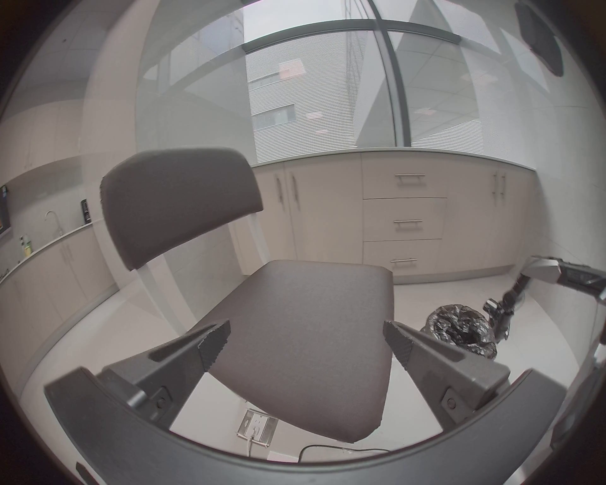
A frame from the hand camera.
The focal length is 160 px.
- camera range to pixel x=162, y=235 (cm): 23.7
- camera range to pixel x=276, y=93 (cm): 102.8
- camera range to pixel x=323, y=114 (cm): 105.2
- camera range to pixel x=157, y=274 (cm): 51.3
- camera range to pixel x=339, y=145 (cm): 113.7
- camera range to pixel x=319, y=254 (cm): 91.5
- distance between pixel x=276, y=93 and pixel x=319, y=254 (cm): 132.2
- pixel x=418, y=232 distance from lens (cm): 74.5
